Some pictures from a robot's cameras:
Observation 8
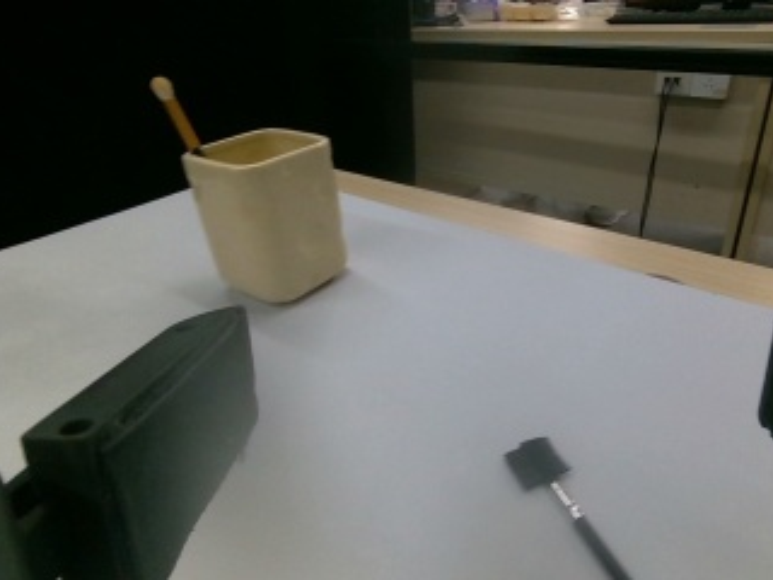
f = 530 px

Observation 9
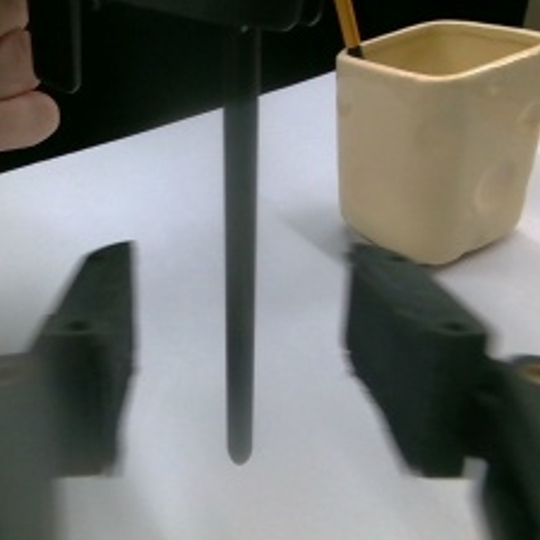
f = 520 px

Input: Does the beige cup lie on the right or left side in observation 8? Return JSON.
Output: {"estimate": "left"}
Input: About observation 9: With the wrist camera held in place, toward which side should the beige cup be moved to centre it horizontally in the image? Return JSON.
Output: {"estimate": "left"}
